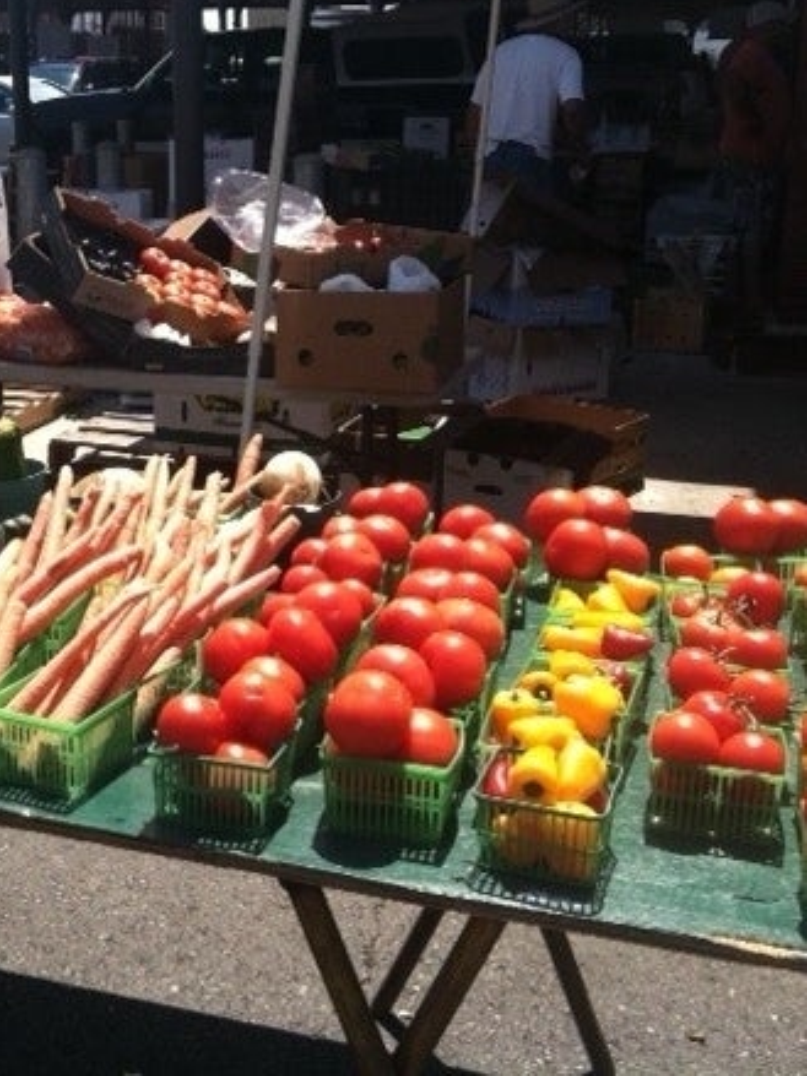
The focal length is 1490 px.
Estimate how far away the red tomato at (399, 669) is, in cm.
234.2
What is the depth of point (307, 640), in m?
2.473
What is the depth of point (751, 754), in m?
2.162
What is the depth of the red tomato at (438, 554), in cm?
290.0
